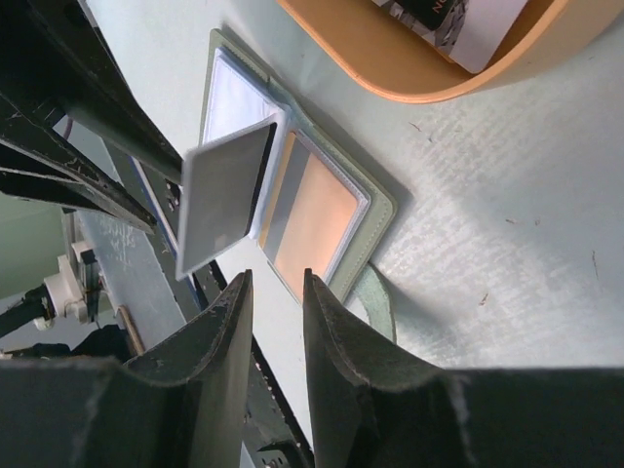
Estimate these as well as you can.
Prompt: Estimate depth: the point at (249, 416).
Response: 381 millimetres

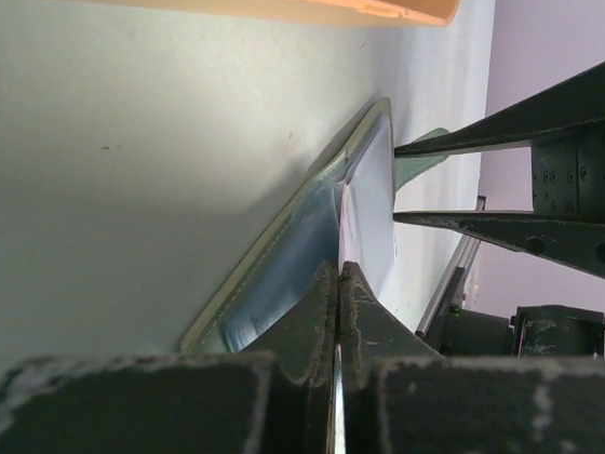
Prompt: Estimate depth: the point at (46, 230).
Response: 85 millimetres

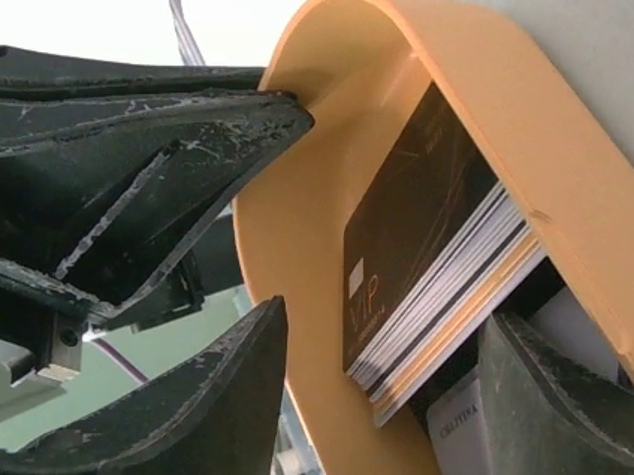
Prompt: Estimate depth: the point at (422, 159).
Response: 167 millimetres

